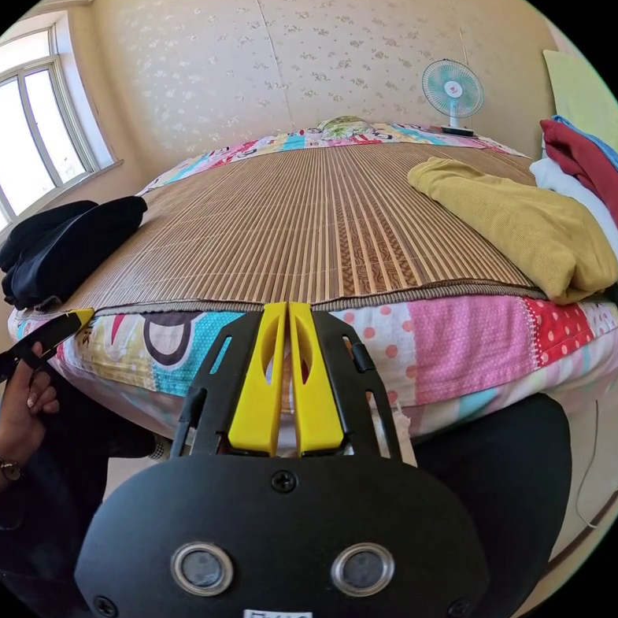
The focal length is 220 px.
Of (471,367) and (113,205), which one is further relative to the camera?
(113,205)

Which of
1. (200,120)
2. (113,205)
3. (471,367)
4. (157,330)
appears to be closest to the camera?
(471,367)

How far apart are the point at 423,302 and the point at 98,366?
0.401 m

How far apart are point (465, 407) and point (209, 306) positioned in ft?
0.833

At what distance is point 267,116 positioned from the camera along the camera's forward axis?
1252 millimetres

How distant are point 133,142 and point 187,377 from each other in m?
2.431

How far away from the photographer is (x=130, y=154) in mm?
1263

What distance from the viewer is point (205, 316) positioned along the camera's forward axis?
0.203m

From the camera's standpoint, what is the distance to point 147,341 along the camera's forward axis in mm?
200

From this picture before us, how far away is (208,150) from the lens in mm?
1441

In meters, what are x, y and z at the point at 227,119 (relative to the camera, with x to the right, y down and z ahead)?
(-0.588, -1.490, 1.248)

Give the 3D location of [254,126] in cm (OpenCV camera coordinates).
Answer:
(-37.3, -141.1, 130.8)

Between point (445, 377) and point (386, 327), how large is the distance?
6.2 centimetres

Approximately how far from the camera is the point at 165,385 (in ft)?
0.631

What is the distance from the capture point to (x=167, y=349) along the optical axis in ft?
0.636

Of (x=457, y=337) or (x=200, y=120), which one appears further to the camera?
(x=200, y=120)

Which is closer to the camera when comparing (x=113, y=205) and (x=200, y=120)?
(x=113, y=205)

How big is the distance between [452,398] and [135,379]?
325mm

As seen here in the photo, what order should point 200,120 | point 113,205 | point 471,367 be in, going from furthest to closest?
point 200,120, point 113,205, point 471,367

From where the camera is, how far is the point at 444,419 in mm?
150

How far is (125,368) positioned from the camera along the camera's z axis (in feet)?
0.658

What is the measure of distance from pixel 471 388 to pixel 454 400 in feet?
0.054

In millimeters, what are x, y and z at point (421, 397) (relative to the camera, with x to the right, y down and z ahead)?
(89, 68, 151)
